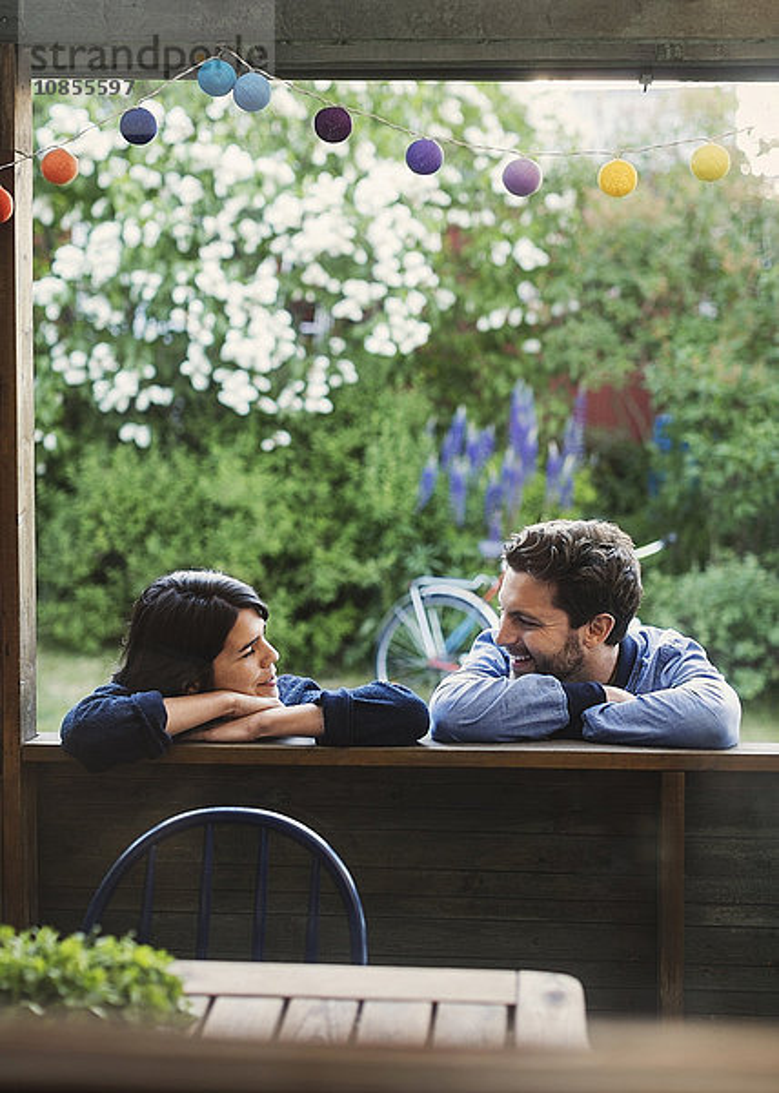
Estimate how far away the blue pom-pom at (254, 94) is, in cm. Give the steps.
Opposite edges: (252, 71), (252, 113)
Physical size ~ 7.9 cm
Apparent size = 113 - 71 = 42 px
Focal length ~ 1370 px
Distance = focal length * physical size / apparent size = 1370 * 7.9 / 42 = 257.7 cm
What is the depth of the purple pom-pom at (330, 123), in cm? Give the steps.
Opposite edges: (313, 125), (352, 125)
Physical size ~ 7.7 cm
Apparent size = 352 - 313 = 39 px
Distance = focal length * physical size / apparent size = 1370 * 7.7 / 39 = 270.5 cm
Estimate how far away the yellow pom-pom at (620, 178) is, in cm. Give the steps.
Opposite edges: (597, 178), (637, 178)
Physical size ~ 8.1 cm
Apparent size = 637 - 597 = 40 px
Distance = focal length * physical size / apparent size = 1370 * 8.1 / 40 = 277.4 cm
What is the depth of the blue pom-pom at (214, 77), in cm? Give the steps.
Opposite edges: (216, 57), (216, 98)
Physical size ~ 7.6 cm
Apparent size = 98 - 57 = 41 px
Distance = focal length * physical size / apparent size = 1370 * 7.6 / 41 = 254.0 cm
